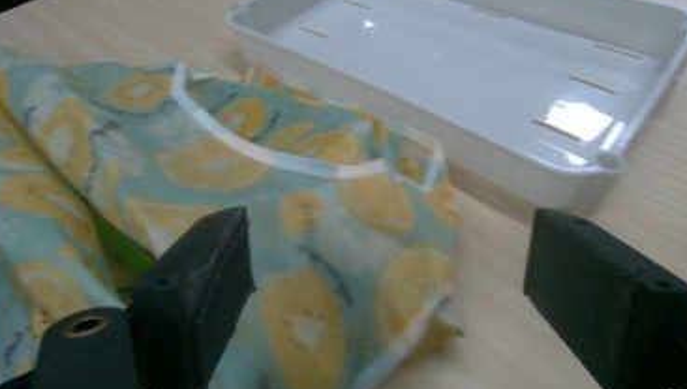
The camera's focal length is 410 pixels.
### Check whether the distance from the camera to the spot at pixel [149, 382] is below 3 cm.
nope

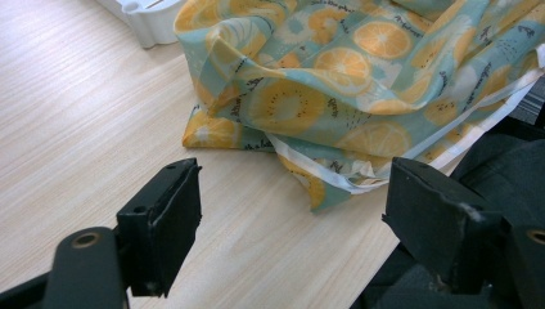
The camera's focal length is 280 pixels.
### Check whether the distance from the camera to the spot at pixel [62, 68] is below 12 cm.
nope

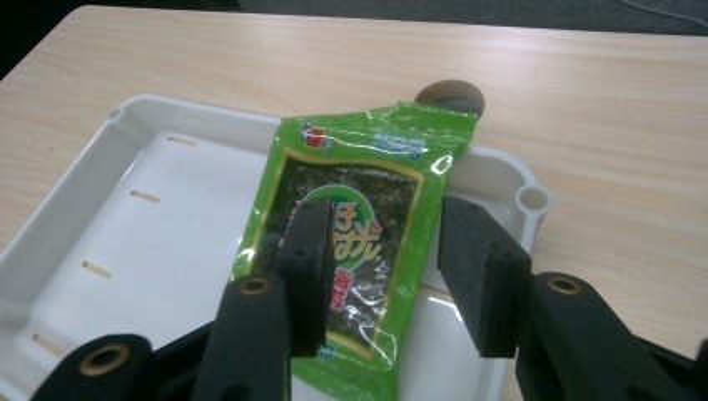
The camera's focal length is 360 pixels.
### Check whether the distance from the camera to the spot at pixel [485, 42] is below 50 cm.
yep

